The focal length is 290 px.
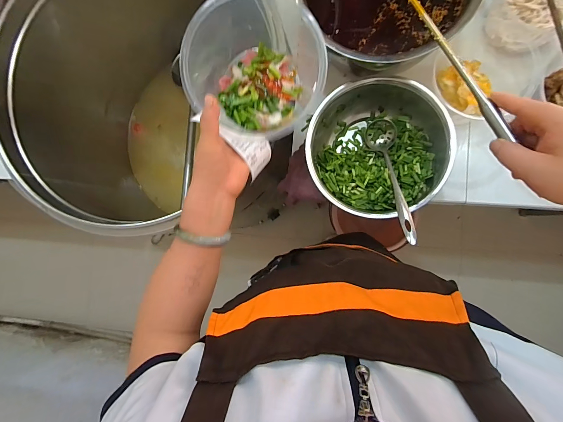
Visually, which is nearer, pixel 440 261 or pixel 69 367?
pixel 69 367

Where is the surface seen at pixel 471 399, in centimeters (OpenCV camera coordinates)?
(13.5, 13.4, 20.9)

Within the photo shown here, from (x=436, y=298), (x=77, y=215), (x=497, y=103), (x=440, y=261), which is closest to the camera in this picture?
(x=436, y=298)

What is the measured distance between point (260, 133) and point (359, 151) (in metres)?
0.262

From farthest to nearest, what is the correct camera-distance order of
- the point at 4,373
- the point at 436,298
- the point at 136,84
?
the point at 4,373, the point at 136,84, the point at 436,298

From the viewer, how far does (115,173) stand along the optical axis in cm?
102.2

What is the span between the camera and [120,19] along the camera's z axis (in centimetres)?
84.6

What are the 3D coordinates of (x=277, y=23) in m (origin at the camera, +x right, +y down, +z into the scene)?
(-0.007, -0.343, 0.539)

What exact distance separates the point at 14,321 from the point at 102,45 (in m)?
1.608

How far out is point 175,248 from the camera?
371 millimetres

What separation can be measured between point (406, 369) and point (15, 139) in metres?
0.849

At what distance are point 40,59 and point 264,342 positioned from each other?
88.0cm

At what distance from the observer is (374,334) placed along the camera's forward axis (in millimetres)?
253

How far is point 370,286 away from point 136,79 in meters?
1.049

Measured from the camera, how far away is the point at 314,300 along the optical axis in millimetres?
291

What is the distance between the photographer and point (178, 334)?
36.1 cm

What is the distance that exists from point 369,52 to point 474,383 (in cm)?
52.1

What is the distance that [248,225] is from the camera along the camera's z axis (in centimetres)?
122.3

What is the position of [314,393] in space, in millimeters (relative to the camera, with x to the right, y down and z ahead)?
(24, 132, 213)

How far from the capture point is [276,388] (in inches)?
8.66

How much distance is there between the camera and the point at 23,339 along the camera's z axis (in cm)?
145.9

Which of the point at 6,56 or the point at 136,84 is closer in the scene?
the point at 6,56

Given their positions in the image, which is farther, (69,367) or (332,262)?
(69,367)
